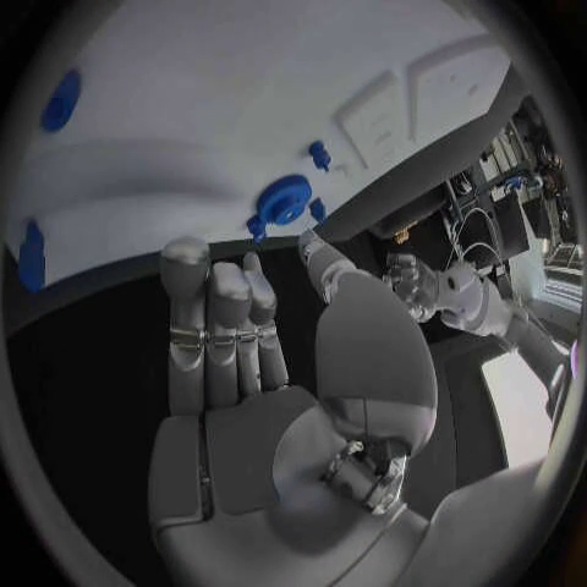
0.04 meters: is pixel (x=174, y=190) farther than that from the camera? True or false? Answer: true
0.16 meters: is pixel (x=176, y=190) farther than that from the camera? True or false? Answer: false
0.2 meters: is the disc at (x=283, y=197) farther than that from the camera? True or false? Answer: false
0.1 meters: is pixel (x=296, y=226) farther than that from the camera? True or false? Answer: true
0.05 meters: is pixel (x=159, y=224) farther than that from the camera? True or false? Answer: true
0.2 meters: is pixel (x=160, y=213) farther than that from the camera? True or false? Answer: false
